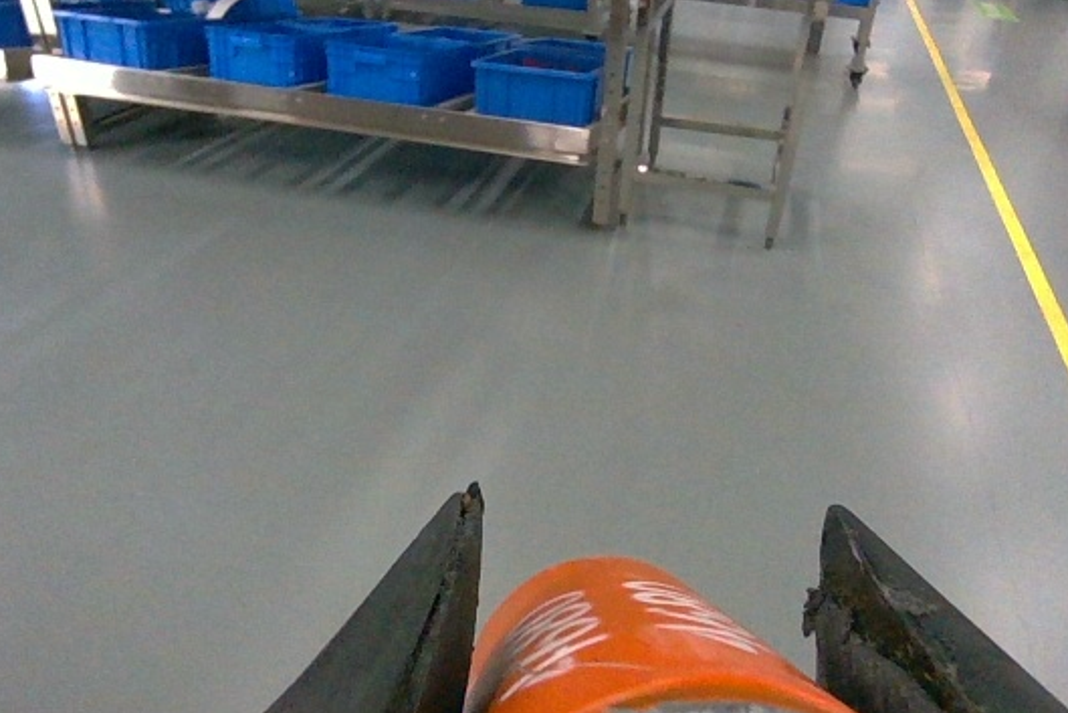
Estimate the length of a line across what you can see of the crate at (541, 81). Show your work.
True span ~ 35.0 cm
Edges: (478, 77), (601, 86)
Span in the image = sqrt((601 - 478)**2 + (86 - 77)**2) = 123 px
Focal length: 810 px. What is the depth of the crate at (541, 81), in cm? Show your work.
Depth = focal length * true span / span in the image = 810 * 35.0 / 123 = 230.5 cm
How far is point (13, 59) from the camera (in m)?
2.69
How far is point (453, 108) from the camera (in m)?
2.46
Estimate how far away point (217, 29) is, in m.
2.54
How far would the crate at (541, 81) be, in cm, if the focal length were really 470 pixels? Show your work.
Depth = focal length * true span / span in the image = 470 * 35.0 / 123 = 133.7 cm
